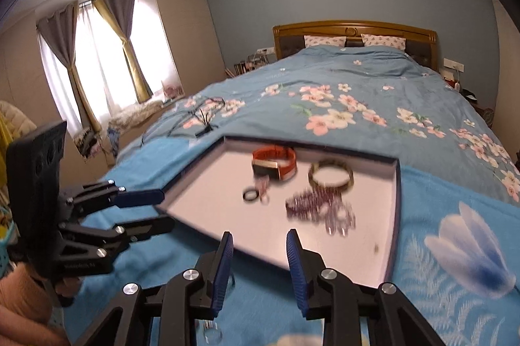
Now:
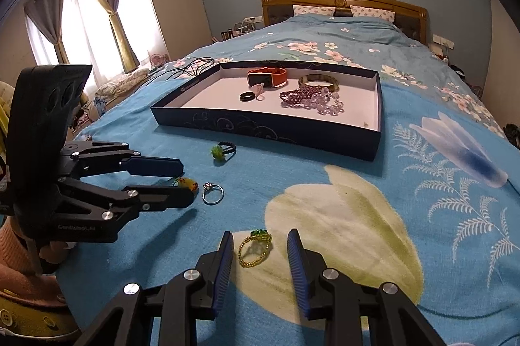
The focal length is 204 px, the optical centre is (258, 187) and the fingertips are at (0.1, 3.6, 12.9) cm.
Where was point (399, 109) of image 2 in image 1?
[418, 211]
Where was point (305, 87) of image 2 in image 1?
[315, 190]
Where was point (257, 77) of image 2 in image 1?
[262, 169]
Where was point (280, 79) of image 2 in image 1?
[288, 170]
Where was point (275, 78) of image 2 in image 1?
[282, 171]
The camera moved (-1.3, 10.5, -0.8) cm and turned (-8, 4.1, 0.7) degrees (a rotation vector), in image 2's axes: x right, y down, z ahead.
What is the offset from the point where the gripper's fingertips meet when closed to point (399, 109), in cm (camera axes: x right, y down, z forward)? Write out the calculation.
Same point in image 1: (418, 211)
Lens distortion: too large to triangulate
Depth: about 20.8 cm
Right of the camera: about 18.8 cm
Down from the camera: about -10.4 cm
From the fingertips = (right, down, depth) - fingertips = (18.8, -10.4, 20.8) - (0.1, 3.6, 12.9) = (18.7, -14.0, 7.9) cm
Would closing now pinch that exact spot? no
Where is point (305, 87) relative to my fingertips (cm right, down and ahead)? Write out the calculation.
Same point in image 1: (315, 190)
Lens distortion: too large to triangulate
Depth: about 24.6 cm
Right of the camera: about 6.3 cm
Down from the camera: about -13.5 cm
From the fingertips = (right, down, depth) - fingertips = (6.3, -13.5, 24.6) - (0.1, 3.6, 12.9) = (6.2, -17.1, 11.7) cm
Would closing now pinch that exact spot? no
